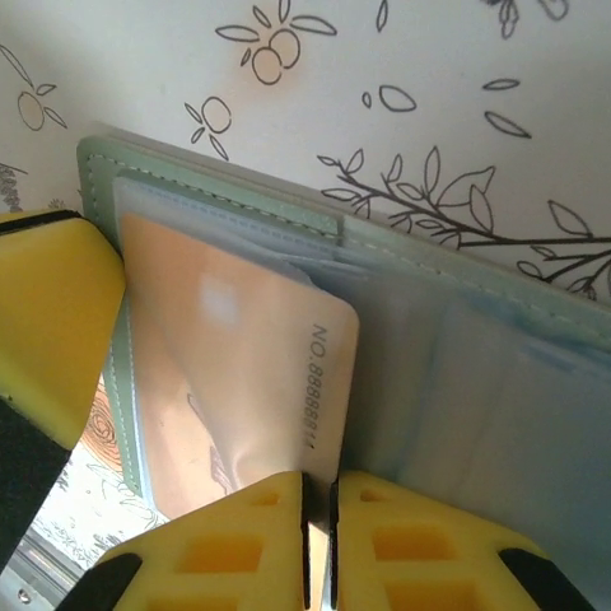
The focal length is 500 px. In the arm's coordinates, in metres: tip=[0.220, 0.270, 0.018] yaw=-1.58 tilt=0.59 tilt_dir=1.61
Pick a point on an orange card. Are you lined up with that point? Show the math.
Orange card: pixel (234, 369)
Going straight down, the gripper lands at: (340, 466)
Gap right in the image ≈ -0.022 m
Gap up in the image ≈ 0.018 m
Image right, in the arm's axes = (cos(yaw), sin(yaw)) = (cos(-1.58), sin(-1.58)) = (-0.009, -1.000)
Image up, in the arm's axes = (-sin(yaw), cos(yaw)) = (1.000, -0.009)
Move = gap right · image right + gap up · image up = -0.022 · (-0.009, -1.000) + 0.018 · (1.000, -0.009) = (0.018, 0.022) m
Target = tip + move = (0.220, 0.270) + (0.018, 0.022) = (0.238, 0.292) m
Distance to move = √(0.018² + 0.022²) = 0.028 m
Lined up (within 0.02 m)? 0.028 ≥ 0.02, so no
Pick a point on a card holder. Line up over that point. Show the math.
Card holder: pixel (474, 287)
Going straight down, the gripper lands at: (340, 466)
Gap right in the image ≈ 0.022 m
Gap up in the image ≈ 0.045 m
Image right, in the arm's axes = (cos(yaw), sin(yaw)) = (cos(-1.58), sin(-1.58)) = (-0.009, -1.000)
Image up, in the arm's axes = (-sin(yaw), cos(yaw)) = (1.000, -0.009)
Move = gap right · image right + gap up · image up = 0.022 · (-0.009, -1.000) + 0.045 · (1.000, -0.009) = (0.045, -0.022) m
Target = tip + move = (0.220, 0.270) + (0.045, -0.022) = (0.265, 0.248) m
Distance to move = √(0.045² + (-0.022)²) = 0.050 m
Lined up already (within 0.02 m)? 0.050 ≥ 0.02, so no
